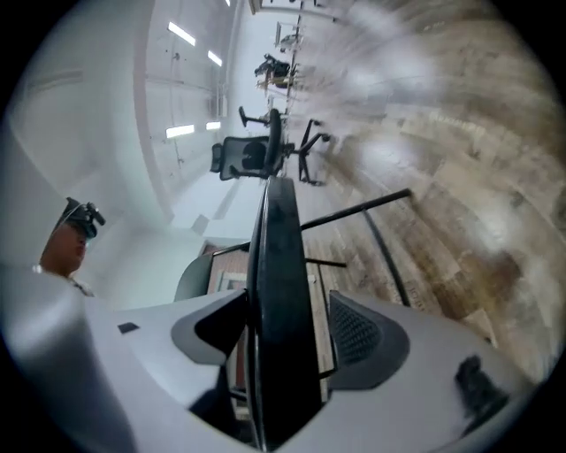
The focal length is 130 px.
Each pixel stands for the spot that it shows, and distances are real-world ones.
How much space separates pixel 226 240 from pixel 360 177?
2.061 m

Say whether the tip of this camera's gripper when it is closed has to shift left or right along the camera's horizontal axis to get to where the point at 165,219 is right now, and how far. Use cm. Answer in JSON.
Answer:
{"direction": "left", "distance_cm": 203.2}

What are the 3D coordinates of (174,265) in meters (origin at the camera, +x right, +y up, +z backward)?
(-1.666, -0.586, -1.671)

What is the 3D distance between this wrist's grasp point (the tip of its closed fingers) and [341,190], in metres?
0.802

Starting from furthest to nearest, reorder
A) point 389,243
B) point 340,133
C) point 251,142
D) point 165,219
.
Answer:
point 165,219, point 251,142, point 340,133, point 389,243

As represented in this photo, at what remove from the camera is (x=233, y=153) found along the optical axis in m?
1.399

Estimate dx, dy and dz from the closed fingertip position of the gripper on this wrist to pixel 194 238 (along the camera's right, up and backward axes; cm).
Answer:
(-151.5, -13.3, -191.4)

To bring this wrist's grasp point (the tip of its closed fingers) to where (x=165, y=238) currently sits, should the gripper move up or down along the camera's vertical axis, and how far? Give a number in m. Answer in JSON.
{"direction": "down", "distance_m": 0.156}

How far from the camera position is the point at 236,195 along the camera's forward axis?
3.654 metres

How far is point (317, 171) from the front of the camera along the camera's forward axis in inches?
47.75

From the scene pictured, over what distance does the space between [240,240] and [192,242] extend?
0.877 meters

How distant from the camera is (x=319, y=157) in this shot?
45.61 inches

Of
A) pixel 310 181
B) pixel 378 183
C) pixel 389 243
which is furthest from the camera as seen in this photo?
pixel 310 181

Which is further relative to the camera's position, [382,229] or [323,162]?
[323,162]

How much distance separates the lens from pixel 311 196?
4.754 feet

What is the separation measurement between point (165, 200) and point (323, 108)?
2.591 metres

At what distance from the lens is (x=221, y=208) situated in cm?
297.6

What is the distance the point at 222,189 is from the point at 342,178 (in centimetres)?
379.0

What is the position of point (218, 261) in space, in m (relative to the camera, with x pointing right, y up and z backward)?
(-1.047, -0.547, -1.998)

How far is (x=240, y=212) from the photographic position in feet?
10.006

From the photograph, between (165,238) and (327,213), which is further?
(165,238)

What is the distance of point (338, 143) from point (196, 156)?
224.87 inches

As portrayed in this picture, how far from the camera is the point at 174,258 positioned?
176.7 centimetres

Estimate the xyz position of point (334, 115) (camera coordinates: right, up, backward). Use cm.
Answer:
(37.4, 82.8, -78.6)

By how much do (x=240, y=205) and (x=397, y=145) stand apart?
3321mm

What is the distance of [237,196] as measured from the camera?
3635 millimetres

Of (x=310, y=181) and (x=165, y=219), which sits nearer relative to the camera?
(x=310, y=181)
